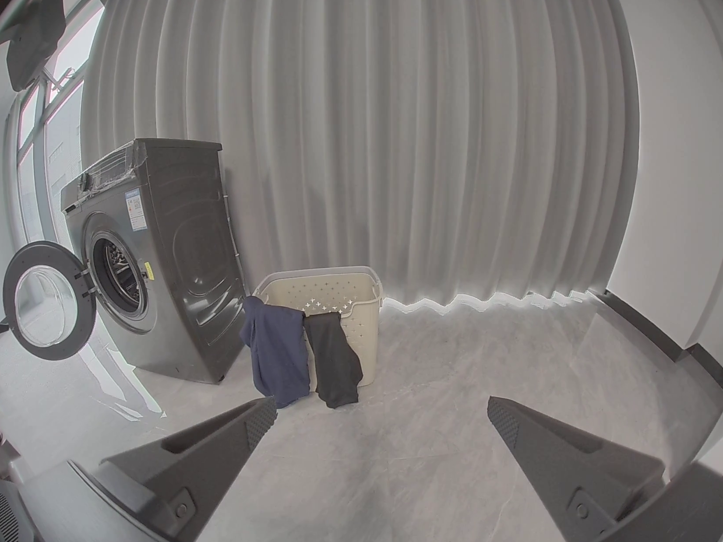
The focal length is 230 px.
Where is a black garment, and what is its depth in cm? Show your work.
Pixel: (336, 361)
Edges: (315, 363), (356, 355)
Apparent span = √((356 − 315)² + (363 − 355)²) = 42 px
Real span ≈ 11.5 cm
Distance from the camera = focal length × real span ÷ apparent span = 230 × 11.5 ÷ 42 = 63.0 cm
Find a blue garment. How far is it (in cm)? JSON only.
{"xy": [272, 331], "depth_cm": 54.0}
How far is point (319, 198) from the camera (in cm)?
95.6
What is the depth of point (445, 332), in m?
1.025
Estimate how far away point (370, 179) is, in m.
0.889
